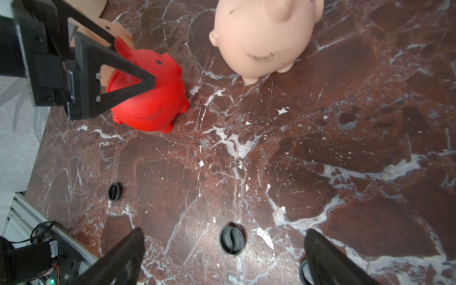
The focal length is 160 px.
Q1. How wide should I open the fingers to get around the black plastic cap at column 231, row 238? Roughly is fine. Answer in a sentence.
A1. The black plastic cap at column 231, row 238 measures 35 millimeters across.

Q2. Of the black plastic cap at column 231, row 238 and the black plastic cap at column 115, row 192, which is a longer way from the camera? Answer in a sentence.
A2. Of the black plastic cap at column 231, row 238 and the black plastic cap at column 115, row 192, the more remote from the camera is the black plastic cap at column 115, row 192.

